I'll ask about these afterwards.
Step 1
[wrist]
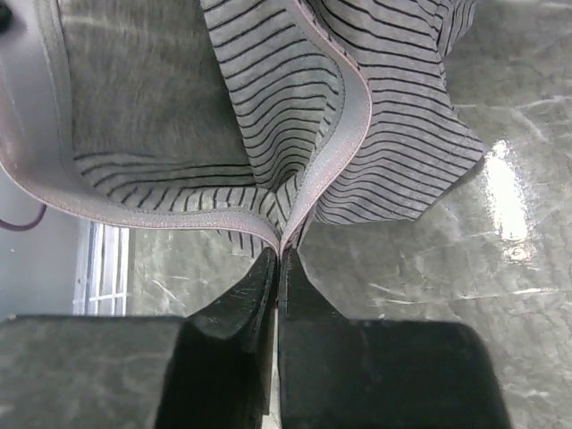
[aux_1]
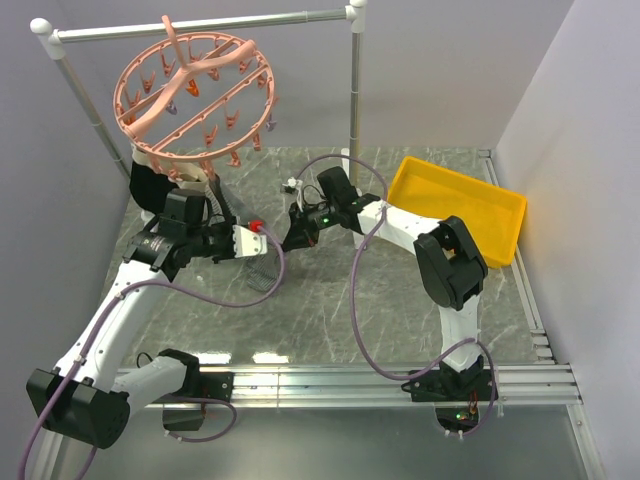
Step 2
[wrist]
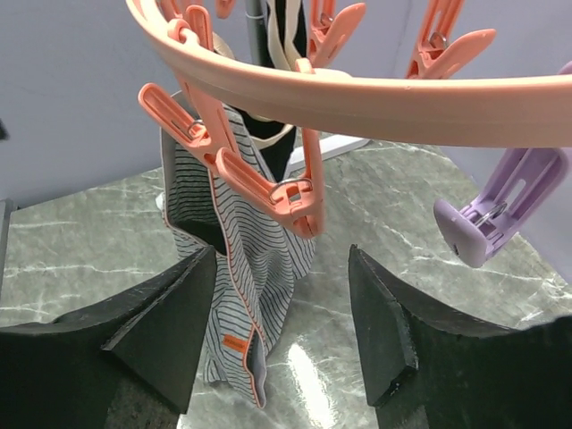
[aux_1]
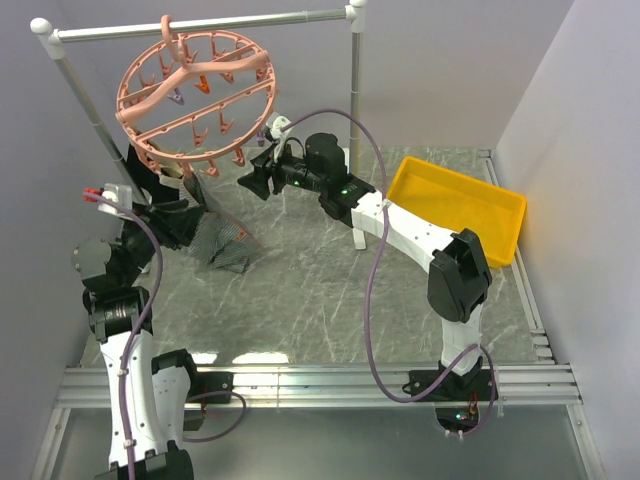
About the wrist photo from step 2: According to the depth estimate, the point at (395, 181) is 56.6 cm from the camera.
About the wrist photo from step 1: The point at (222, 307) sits 8.4 cm from the camera.
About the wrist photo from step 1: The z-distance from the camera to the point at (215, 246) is 31.7 cm.
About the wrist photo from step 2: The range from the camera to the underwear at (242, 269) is 28.4 cm.
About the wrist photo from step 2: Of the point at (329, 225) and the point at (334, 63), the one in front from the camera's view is the point at (329, 225).
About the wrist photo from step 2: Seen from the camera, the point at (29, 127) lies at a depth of 49.3 cm.
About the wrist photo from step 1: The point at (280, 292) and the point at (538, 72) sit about 22.6 cm from each other.
